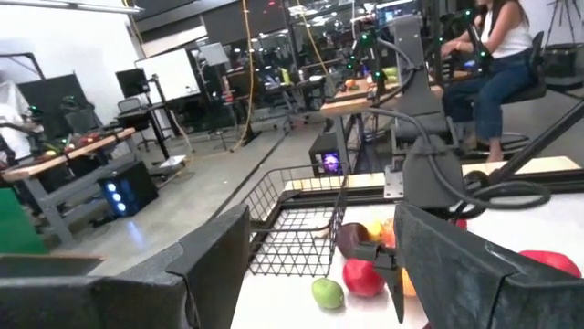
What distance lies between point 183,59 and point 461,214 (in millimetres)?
4646

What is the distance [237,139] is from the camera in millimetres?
4770

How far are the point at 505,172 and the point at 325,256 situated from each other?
1.413ft

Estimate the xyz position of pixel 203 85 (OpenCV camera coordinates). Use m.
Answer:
(-1.379, -1.229, 4.418)

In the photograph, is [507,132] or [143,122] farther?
[143,122]

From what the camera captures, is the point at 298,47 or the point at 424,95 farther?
the point at 298,47

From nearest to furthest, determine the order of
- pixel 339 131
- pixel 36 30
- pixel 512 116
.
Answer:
1. pixel 339 131
2. pixel 512 116
3. pixel 36 30

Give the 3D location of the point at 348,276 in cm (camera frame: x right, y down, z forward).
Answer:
(8.7, 17.7, 48.1)

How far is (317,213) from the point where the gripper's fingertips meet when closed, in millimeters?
660

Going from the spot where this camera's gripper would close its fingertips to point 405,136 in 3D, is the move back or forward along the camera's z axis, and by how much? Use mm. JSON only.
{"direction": "forward", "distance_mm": 278}

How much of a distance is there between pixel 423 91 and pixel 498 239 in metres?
0.33

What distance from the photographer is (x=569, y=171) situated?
0.65 metres

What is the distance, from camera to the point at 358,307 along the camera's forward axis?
1.551ft

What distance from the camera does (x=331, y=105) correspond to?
78.17 inches

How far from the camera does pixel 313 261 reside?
0.60 metres

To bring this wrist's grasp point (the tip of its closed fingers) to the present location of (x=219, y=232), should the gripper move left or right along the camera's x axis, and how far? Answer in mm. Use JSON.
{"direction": "left", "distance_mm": 30}

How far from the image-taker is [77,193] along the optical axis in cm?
279.4

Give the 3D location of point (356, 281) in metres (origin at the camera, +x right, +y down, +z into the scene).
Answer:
(0.098, 0.183, 0.471)

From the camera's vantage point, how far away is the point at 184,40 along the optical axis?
4.75 metres

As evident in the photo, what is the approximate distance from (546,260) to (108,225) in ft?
11.25

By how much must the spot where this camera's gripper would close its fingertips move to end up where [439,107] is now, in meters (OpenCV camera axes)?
(0.181, -0.099, 0.280)

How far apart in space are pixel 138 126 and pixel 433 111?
3816mm

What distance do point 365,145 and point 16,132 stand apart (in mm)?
3218

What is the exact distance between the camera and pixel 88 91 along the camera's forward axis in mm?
4434

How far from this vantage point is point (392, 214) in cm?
68.1

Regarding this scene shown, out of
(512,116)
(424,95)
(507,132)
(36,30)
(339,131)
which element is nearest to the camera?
(424,95)

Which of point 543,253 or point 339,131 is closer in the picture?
point 543,253
